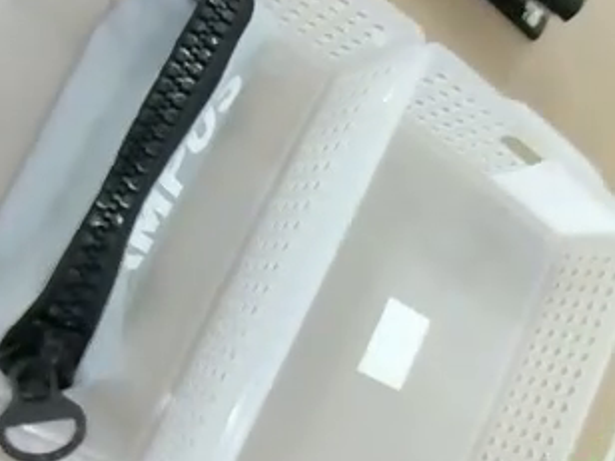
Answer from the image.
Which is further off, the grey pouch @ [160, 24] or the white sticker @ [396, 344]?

white sticker

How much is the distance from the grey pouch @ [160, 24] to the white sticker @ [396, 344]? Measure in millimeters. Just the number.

235

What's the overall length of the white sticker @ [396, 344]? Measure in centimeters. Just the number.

4.9

